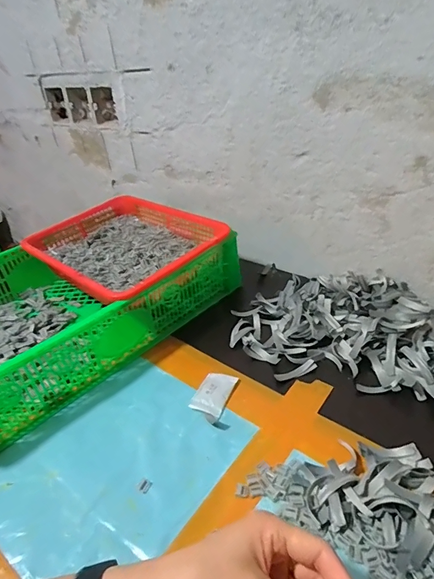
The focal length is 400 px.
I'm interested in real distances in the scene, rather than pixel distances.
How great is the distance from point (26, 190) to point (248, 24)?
0.916 m

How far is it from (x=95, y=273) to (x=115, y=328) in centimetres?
17.4

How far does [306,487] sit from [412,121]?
433mm

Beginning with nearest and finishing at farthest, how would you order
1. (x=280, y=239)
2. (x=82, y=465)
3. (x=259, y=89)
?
(x=82, y=465) < (x=259, y=89) < (x=280, y=239)

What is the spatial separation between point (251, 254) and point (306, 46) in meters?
0.348

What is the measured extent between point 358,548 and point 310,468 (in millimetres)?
76

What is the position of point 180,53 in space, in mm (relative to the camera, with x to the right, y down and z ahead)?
(-60, -381, 650)

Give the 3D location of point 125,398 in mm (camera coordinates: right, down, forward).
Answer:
(-113, 134, 482)

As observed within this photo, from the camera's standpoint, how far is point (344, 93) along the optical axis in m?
0.523

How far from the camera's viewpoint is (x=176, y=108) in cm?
70.4

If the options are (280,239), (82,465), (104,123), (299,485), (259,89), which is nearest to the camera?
(299,485)

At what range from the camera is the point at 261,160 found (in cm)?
64.4

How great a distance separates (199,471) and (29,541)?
0.166 metres

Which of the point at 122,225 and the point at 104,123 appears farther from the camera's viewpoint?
the point at 104,123

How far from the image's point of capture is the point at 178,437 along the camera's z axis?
16.95 inches

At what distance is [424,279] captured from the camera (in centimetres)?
56.8

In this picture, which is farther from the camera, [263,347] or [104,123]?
[104,123]

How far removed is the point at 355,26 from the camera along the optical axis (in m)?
0.479

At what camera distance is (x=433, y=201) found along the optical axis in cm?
51.3

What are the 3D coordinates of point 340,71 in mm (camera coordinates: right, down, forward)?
(155, -275, 512)

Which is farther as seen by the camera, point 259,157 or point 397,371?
point 259,157

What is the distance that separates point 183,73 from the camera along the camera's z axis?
0.671 metres

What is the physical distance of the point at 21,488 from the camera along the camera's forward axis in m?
0.396
